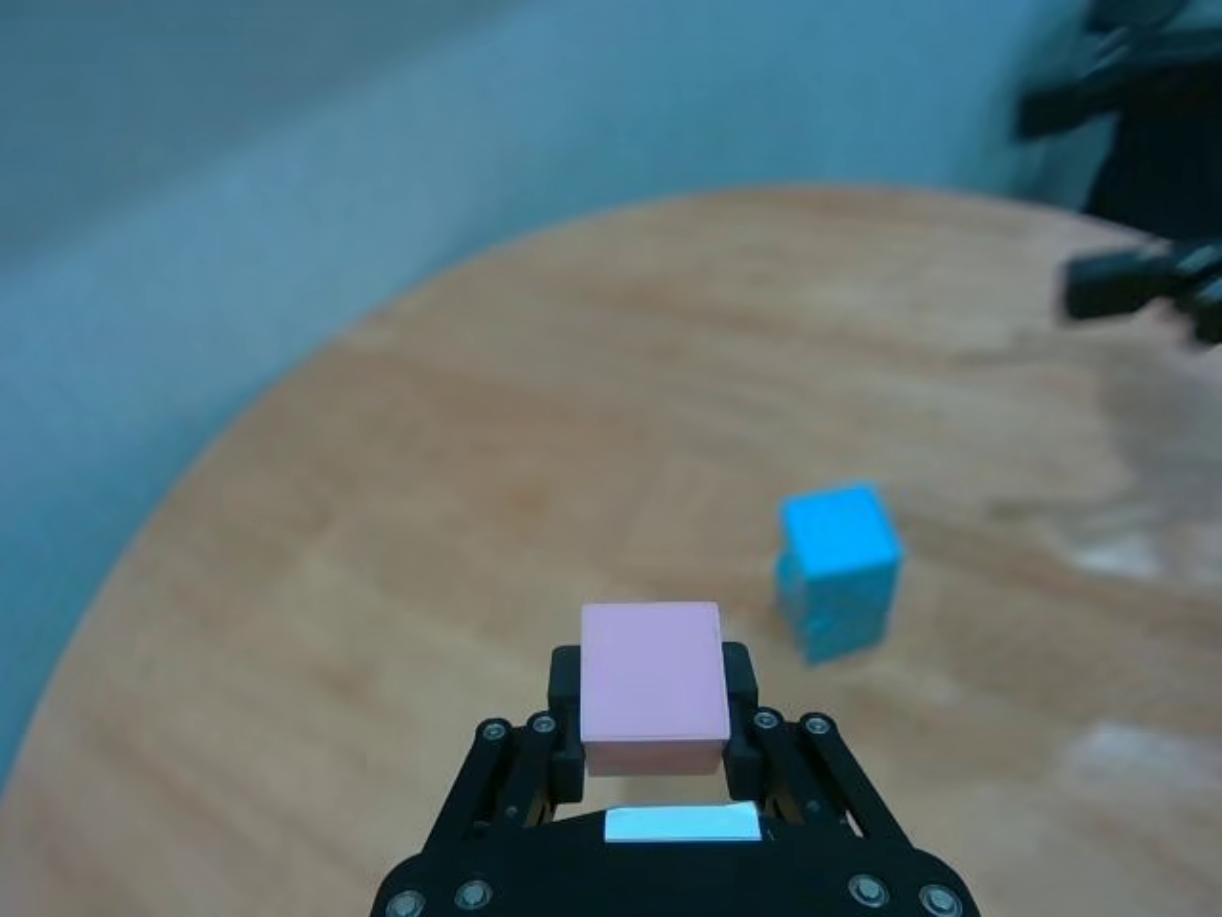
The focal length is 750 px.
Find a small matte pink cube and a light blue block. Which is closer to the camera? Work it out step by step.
Small matte pink cube: at (655, 707), depth ≈ 14.5 cm
Light blue block: at (837, 564), depth ≈ 22.7 cm
Comparison: 14.5 < 22.7
Answer: small matte pink cube
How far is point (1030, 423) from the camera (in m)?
0.320
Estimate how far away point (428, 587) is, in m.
0.324
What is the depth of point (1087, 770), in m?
0.231
